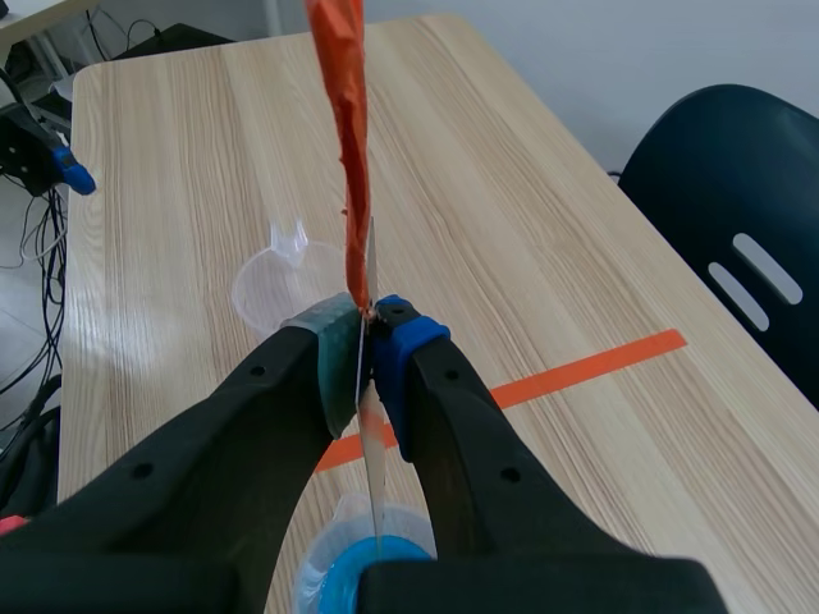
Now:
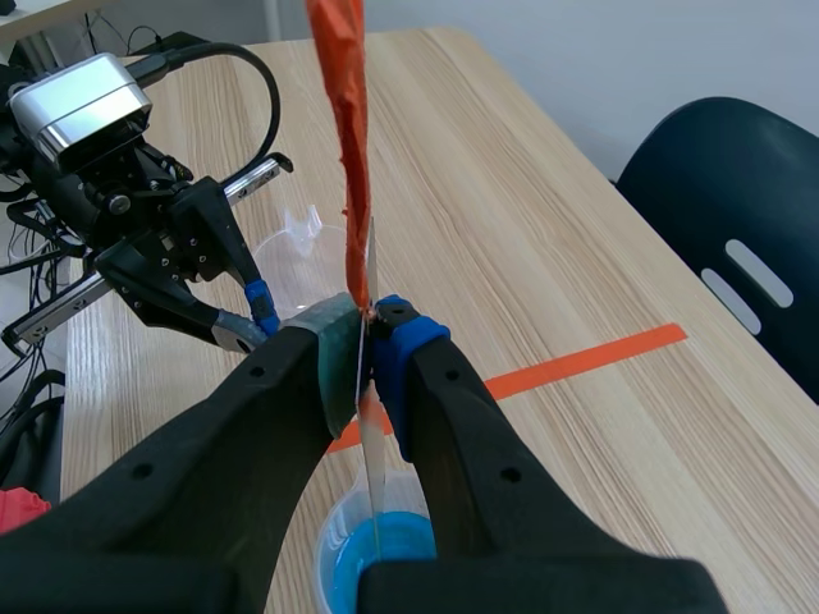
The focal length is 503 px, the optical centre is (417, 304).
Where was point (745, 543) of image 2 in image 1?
[739, 560]
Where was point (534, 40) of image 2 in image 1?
[537, 23]
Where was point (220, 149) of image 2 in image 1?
[212, 153]
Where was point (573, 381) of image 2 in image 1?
[567, 393]
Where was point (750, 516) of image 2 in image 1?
[745, 532]
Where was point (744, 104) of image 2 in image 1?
[750, 91]
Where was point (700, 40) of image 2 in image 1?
[710, 19]
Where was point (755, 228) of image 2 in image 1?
[763, 222]
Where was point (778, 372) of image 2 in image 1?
[780, 379]
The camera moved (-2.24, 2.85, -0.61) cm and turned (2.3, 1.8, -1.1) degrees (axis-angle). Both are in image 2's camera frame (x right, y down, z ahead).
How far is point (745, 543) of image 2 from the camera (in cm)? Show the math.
Same point in image 1: (739, 560)
Lens distortion: small
With the camera's turn undone = (739, 560) rotated by (-2.3, -1.8, 1.1) degrees = (719, 587)
Shift in y = 587 − 543 = 44 px
Pixels from centre = 587 − 304 = 283 px
Depth = (focal length × move down − pixels from centre × move ahead) ÷ shift = (503 × 2.85 − 283 × (-0.61)) ÷ 44 = (1433.55 − (-172.63)) ÷ 44 = 1606.18 ÷ 44 = 36.5 cm
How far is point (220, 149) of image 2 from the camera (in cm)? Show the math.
Same point in image 1: (212, 153)
Lens distortion: small
With the camera's turn undone = (212, 153) rotated by (-2.3, -1.8, 1.1) degrees = (199, 169)
Shift in x = 199 − 220 = -21 px
Pixels from centre = 199 − 417 = -218 px
Depth = (focal length × move right − pixels from centre × move ahead) ÷ shift = (503 × (-2.24) − (-218) × (-0.61)) ÷ (-21) = (-1126.72 − 132.98) ÷ (-21) = -1259.7 ÷ (-21) = 60.0 cm
